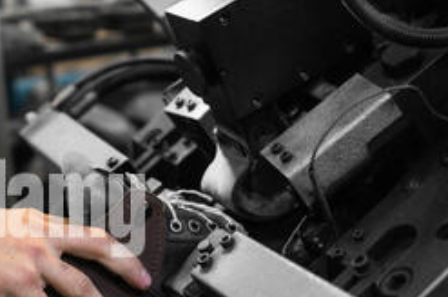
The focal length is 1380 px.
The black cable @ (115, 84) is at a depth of 1.45 m.
